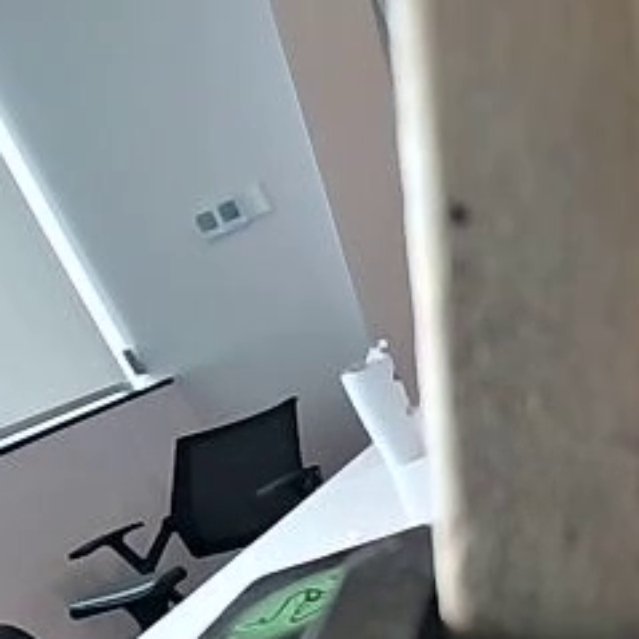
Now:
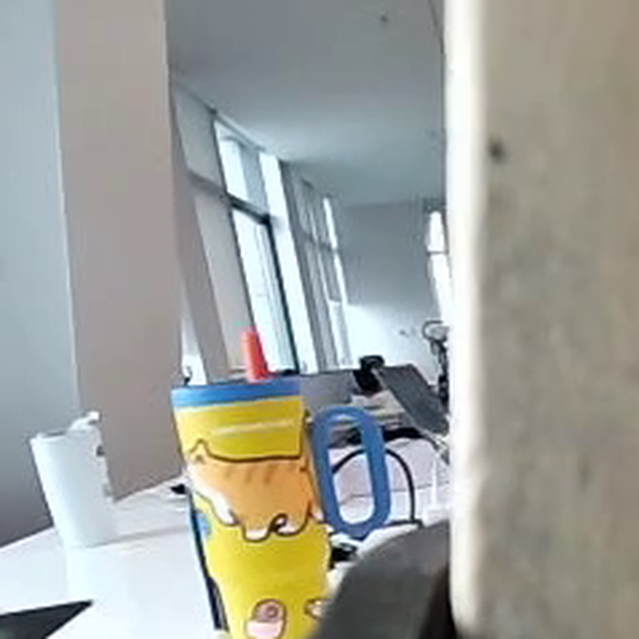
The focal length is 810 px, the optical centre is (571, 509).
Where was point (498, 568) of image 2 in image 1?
moved
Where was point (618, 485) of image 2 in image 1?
moved
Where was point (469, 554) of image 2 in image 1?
moved
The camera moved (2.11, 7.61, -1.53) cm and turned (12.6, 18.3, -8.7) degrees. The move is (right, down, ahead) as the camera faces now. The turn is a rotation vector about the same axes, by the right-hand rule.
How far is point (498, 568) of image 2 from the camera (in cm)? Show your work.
In image 1: it moved, so can't triangulate
Estimated depth ≈ 6.7 cm
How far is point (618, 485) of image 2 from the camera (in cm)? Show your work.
In image 1: it moved, so can't triangulate
Estimated depth ≈ 6.5 cm
